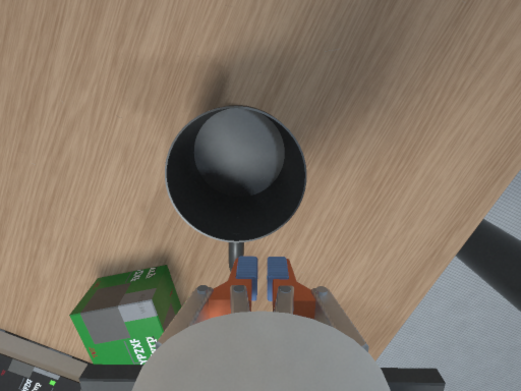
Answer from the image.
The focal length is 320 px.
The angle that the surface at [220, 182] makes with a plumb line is 90°.
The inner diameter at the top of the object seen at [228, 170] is 7.8 cm.
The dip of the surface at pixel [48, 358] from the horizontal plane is 90°.
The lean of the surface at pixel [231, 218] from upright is 4°.
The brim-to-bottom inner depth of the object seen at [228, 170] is 6.5 cm.
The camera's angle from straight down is 20°.
